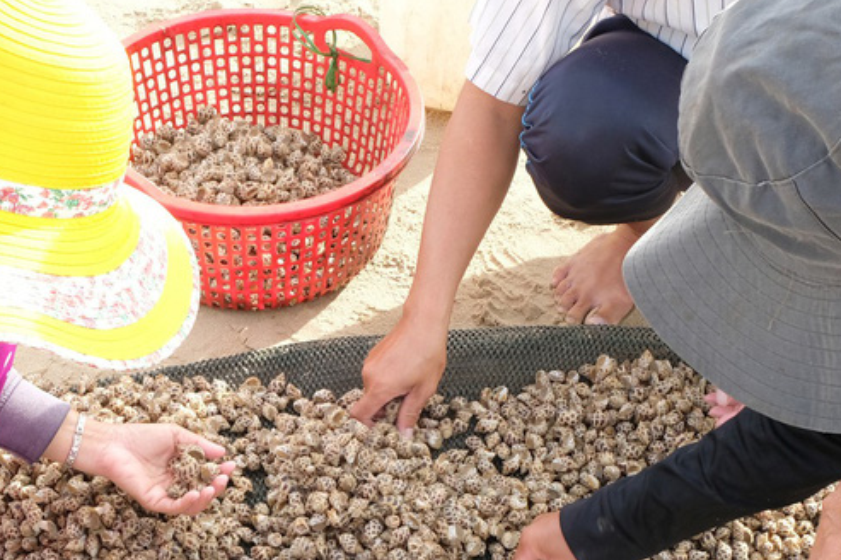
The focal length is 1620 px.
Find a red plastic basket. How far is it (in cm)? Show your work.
Location: (292, 96)
Edge pixels: (243, 11), (323, 292)
Size in pixels = √((323 − 243)² + (292 − 11)²) = 292 px
True size ≈ 34.7 cm
Depth = focal length × true size / size in pixels = 1620 × 34.7 / 292 = 192.5 cm
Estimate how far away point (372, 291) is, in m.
1.927
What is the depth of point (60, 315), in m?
1.032
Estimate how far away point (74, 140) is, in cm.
101.2
